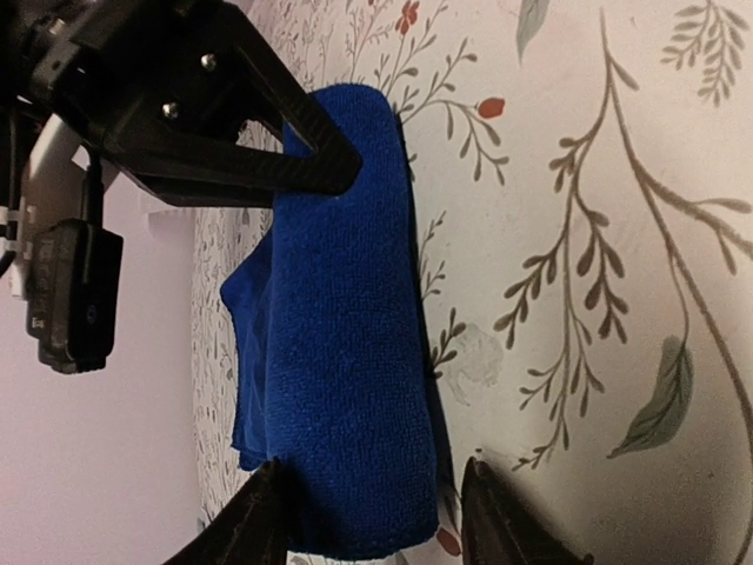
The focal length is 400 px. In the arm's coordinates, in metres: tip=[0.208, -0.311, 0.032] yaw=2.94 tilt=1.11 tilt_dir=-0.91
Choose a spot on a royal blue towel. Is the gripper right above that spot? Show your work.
Royal blue towel: pixel (322, 305)
Going straight down, the gripper lands at: (392, 476)
Error right in the image ≈ -0.018 m
Error up in the image ≈ 0.046 m
Image right, in the arm's axes = (cos(yaw), sin(yaw)) = (cos(2.94), sin(2.94)) = (-0.980, 0.200)
Image up, in the arm's axes = (-sin(yaw), cos(yaw)) = (-0.200, -0.980)
Move = error right × image right + error up × image up = -0.018 × (-0.980, 0.200) + 0.046 × (-0.200, -0.980) = (0.008, -0.049) m
Target = tip + move = (0.208, -0.311) + (0.008, -0.049) = (0.216, -0.360) m
Distance to move = √(0.008² + (-0.049)²) = 0.050 m
Lined up (within 0.02 m)? 0.050 ≥ 0.02, so no
